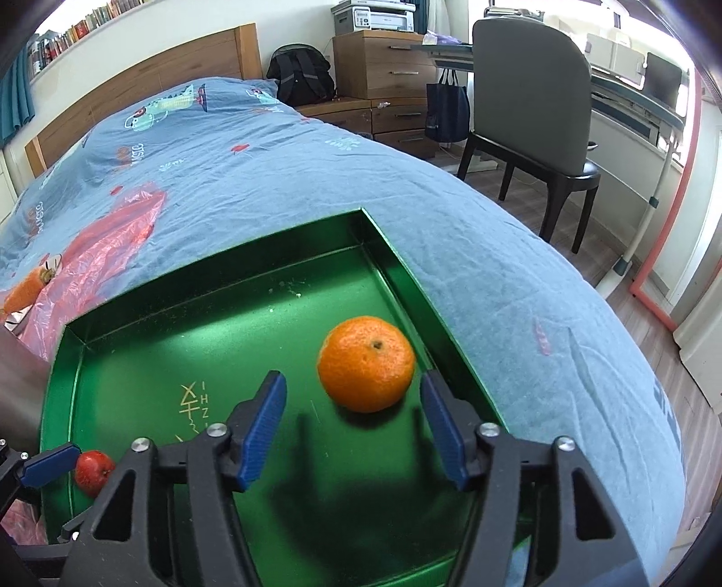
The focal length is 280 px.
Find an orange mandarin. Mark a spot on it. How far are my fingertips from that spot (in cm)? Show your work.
Where the fingertips would meet: at (355, 379), depth ≈ 12.9 cm
Orange mandarin: at (367, 364), depth ≈ 11.4 cm
Ahead = object depth - fingertip depth = 11.4 - 12.9 = -1.5 cm
Right of the fingertips ≈ 0.5 cm
Down from the fingertips ≈ -1.1 cm
Distance = √(ahead² + right² + down²) = √((-1.5)² + 0.5² + (-1.1)²) = 1.9 cm
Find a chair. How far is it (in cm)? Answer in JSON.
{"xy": [533, 113], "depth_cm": 52.0}
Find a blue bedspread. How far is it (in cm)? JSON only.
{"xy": [271, 181], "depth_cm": 31.7}
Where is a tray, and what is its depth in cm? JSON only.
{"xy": [226, 334], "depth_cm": 17.2}
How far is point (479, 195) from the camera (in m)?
0.293
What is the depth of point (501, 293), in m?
0.161
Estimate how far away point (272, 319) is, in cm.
17.8
